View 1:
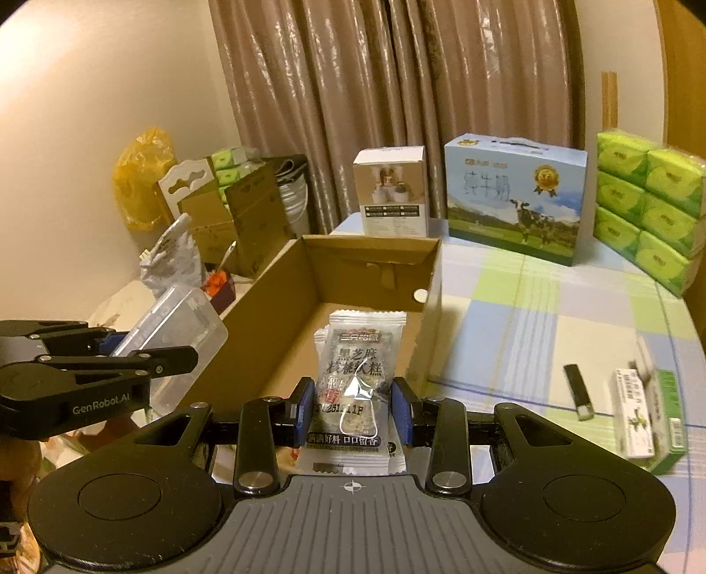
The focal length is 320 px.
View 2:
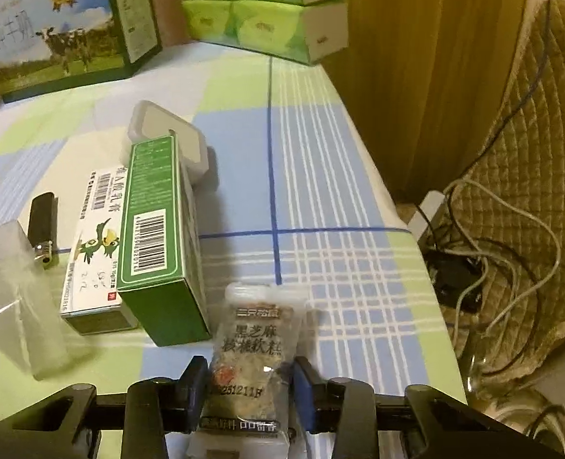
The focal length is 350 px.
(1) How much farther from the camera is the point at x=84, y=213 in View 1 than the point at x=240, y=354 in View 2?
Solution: 40.1 inches.
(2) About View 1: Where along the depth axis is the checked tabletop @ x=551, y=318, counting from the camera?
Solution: About 17.6 inches.
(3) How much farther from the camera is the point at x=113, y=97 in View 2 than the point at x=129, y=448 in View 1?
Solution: 13.8 inches.
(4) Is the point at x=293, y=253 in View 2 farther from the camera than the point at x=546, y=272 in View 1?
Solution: Nope.
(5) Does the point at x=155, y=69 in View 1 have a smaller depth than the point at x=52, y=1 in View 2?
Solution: Nope.
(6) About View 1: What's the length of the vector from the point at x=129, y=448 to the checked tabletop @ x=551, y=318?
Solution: About 20.9 inches.
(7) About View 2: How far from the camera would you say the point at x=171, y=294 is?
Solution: About 5.8 inches.
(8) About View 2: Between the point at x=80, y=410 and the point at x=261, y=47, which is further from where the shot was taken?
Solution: The point at x=261, y=47.
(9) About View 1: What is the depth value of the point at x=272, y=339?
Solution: About 17.8 inches.
